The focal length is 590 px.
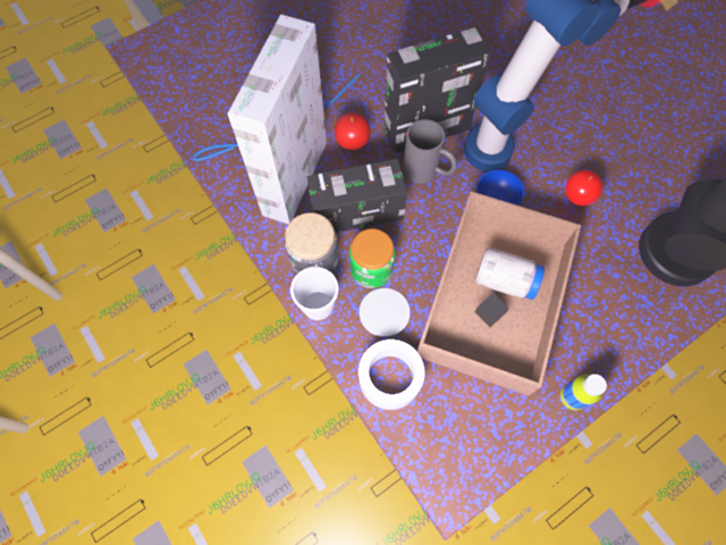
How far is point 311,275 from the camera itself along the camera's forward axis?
100.7 centimetres

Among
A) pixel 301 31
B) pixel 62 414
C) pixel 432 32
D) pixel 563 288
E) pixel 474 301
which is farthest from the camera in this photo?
pixel 62 414

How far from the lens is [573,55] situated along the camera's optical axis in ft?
4.160

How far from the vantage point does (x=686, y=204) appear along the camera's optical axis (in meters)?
0.982

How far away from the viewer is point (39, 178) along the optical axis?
189.4 cm

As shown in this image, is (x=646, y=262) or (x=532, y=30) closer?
(x=532, y=30)

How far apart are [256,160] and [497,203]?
16.87 inches

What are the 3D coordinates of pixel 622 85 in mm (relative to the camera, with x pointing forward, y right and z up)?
(1237, 543, 391)

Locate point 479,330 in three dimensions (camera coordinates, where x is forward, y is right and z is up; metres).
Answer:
(1.034, 0.204, -0.102)

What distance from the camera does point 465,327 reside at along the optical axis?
1.037m

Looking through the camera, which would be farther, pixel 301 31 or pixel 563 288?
pixel 563 288

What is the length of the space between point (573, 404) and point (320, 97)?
2.219 feet

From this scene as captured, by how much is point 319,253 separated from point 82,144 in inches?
53.30

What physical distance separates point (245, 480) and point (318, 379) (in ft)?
1.060

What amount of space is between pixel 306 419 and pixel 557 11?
1166mm

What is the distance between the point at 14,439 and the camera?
62.57 inches

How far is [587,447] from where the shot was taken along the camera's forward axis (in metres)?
1.580

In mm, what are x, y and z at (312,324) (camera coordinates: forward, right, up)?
(1042, -89, -91)

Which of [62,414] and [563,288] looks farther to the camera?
[62,414]

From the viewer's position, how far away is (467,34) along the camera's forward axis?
3.320ft

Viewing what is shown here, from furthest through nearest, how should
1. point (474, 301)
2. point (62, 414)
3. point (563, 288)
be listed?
point (62, 414), point (474, 301), point (563, 288)

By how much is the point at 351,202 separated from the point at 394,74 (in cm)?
22.9

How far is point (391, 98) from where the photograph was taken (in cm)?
106.4
